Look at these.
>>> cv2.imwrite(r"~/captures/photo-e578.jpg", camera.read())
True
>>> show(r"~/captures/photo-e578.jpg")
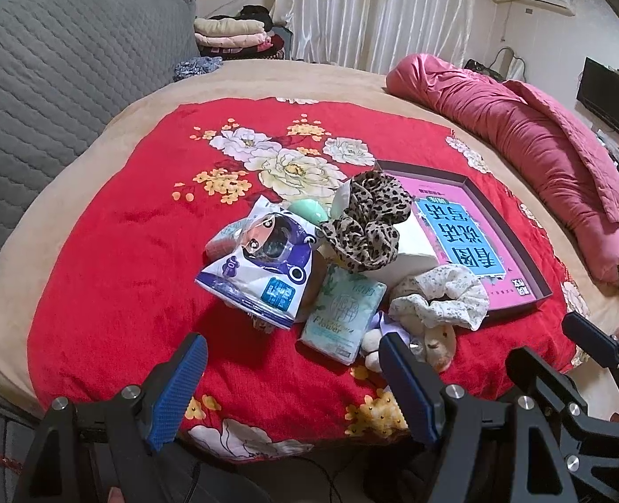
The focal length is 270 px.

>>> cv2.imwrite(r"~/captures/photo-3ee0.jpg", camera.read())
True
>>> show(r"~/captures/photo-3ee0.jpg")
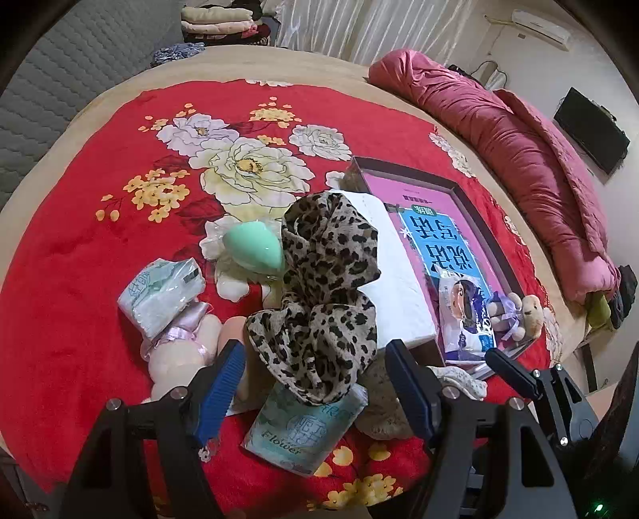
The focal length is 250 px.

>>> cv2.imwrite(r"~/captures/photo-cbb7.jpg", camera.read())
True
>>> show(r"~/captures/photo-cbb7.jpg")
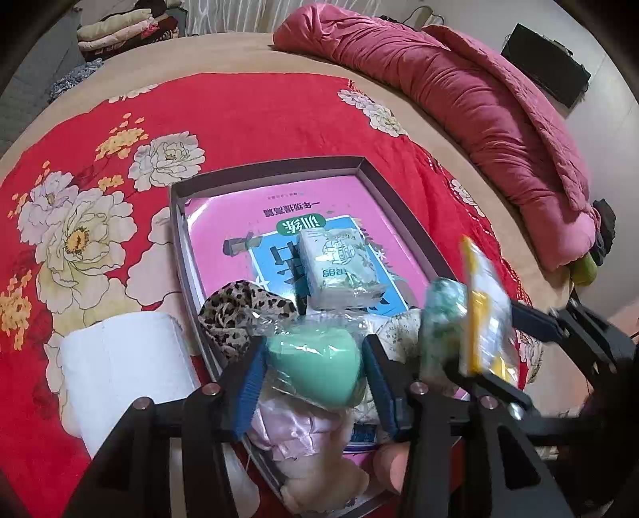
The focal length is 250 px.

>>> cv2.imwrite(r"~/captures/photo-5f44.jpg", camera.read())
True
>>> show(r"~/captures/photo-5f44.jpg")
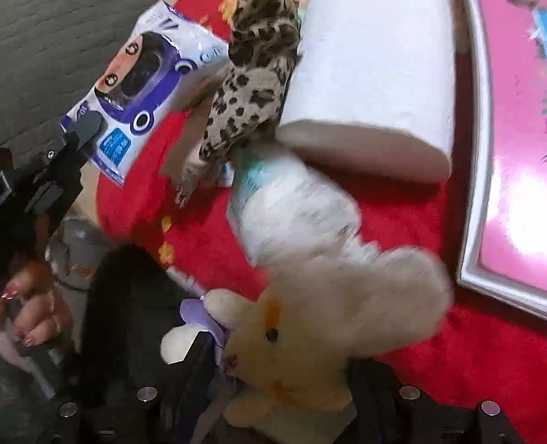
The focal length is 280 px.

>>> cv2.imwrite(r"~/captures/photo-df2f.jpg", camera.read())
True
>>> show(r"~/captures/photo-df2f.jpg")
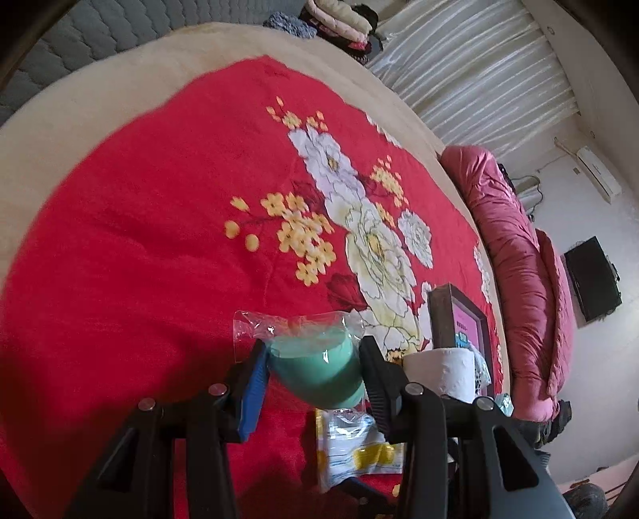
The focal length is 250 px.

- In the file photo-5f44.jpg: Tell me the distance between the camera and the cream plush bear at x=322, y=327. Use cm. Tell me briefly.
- Close to 9.2cm.
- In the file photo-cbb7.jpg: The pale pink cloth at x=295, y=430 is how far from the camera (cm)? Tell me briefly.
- The camera is 10.8cm from the pale pink cloth at x=295, y=430.
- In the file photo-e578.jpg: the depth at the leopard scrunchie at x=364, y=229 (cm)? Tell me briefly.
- The camera is 22.5cm from the leopard scrunchie at x=364, y=229.
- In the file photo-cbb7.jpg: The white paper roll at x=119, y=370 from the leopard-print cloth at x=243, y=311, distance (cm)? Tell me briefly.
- I'd say 8.5cm.
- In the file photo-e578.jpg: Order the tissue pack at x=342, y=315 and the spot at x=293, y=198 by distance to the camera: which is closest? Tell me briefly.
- The tissue pack at x=342, y=315, by the look of it.
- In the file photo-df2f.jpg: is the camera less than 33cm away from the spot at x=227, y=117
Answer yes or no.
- yes
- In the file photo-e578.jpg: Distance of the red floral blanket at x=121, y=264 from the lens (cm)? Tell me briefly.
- 25.9cm.
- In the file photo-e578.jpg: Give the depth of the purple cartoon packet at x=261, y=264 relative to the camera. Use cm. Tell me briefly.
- Looks like 20.1cm.
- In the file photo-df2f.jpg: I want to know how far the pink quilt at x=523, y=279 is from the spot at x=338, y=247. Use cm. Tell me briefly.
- Close to 89.0cm.
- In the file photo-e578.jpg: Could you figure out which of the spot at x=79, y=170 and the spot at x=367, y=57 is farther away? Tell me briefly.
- Probably the spot at x=367, y=57.
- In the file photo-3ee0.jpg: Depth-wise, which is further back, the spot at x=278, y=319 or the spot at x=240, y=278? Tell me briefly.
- It's the spot at x=240, y=278.
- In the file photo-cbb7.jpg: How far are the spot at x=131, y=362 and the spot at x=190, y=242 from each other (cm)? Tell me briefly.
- approx 12.7cm
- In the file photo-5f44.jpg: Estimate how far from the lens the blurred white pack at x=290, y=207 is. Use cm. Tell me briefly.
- 12.9cm or so.
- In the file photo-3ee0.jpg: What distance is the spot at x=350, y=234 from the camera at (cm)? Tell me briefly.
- Around 11.6cm.
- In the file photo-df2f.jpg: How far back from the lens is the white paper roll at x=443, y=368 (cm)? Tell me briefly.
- 21.1cm, roughly.
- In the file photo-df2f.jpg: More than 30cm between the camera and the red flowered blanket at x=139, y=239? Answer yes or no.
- no
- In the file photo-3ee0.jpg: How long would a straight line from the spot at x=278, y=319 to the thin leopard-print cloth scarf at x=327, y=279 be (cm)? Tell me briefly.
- Roughly 3.3cm in a straight line.
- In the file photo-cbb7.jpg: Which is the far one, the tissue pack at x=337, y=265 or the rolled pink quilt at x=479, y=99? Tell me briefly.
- I think the rolled pink quilt.
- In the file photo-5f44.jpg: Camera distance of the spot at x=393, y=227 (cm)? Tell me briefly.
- Approximately 15.0cm.
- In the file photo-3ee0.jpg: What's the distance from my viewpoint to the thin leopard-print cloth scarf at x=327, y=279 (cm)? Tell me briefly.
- Somewhere near 11.9cm.
